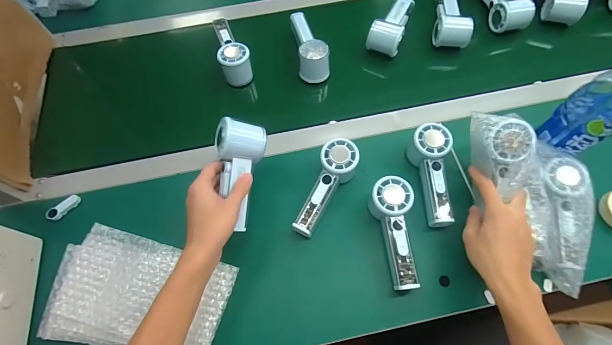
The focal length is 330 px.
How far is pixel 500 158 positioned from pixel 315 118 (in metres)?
0.423

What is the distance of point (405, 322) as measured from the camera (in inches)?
17.88

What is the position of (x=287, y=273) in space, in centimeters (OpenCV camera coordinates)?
(-2.9, 15.9, 51.6)

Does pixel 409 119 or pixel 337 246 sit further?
pixel 409 119

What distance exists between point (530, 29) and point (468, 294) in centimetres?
58.8

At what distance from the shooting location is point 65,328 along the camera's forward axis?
0.432 meters

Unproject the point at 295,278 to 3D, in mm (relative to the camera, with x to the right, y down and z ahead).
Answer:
(-17, 166, 515)

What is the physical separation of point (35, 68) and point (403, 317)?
2.522 ft

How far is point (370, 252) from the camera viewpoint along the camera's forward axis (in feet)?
1.692

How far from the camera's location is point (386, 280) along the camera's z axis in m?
0.491

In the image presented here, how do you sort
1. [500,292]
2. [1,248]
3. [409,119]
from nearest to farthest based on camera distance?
[500,292] → [1,248] → [409,119]

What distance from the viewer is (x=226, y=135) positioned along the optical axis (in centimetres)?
43.7

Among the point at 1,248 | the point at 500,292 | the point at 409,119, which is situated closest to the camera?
the point at 500,292

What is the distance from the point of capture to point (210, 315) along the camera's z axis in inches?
17.25

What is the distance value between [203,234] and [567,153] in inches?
20.44

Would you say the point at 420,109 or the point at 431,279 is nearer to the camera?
the point at 431,279

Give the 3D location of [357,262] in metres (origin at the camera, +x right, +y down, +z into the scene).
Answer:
(0.081, 0.141, 0.515)

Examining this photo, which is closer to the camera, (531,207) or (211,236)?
(211,236)

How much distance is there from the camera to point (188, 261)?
1.235 feet

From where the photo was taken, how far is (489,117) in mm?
431

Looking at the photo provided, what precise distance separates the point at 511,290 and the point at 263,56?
611 millimetres

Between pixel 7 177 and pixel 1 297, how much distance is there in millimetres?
188

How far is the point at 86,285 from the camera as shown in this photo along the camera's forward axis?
17.70 inches
